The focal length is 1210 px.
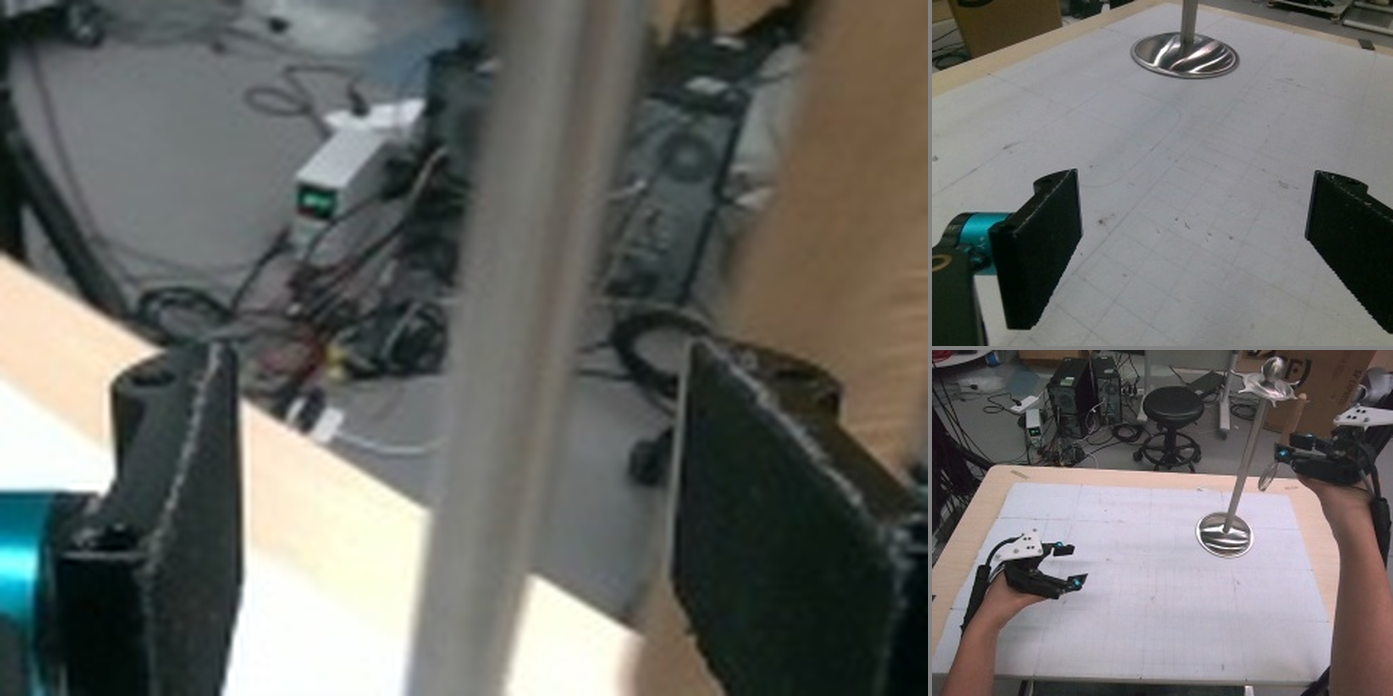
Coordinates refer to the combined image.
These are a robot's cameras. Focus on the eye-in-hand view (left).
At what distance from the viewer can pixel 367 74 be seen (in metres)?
2.689

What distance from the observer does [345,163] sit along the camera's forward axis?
2.042 m

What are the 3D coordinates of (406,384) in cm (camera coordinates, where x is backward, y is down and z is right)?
(-176.5, 5.4, -8.9)

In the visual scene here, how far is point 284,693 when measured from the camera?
0.474 m

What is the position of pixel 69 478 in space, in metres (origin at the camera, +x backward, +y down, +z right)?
(-0.556, 0.062, -0.189)

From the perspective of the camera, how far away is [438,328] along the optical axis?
1.874m

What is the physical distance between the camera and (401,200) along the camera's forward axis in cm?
212.3

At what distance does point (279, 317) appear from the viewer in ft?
6.101

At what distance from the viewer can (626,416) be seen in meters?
1.772

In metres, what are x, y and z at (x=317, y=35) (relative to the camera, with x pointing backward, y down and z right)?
(-2.830, -0.733, -0.351)

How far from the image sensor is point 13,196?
160.7 cm

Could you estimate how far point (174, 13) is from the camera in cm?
283.5
